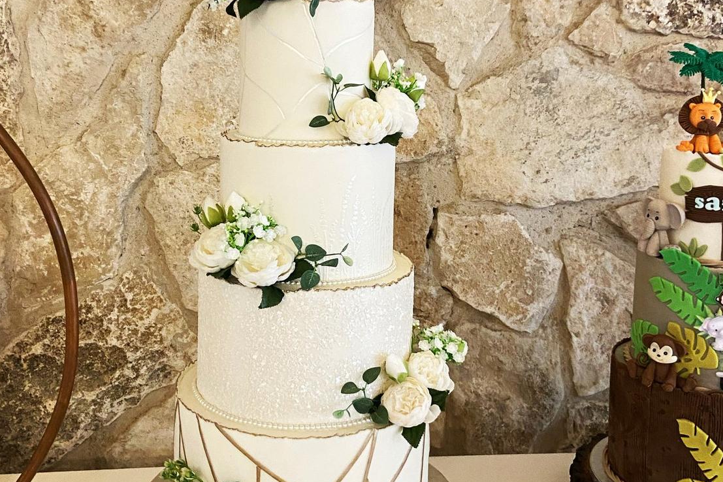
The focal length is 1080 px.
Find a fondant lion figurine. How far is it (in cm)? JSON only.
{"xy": [703, 123], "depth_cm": 128.5}
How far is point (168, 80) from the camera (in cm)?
147.4
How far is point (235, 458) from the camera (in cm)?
117.3
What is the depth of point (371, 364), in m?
1.189
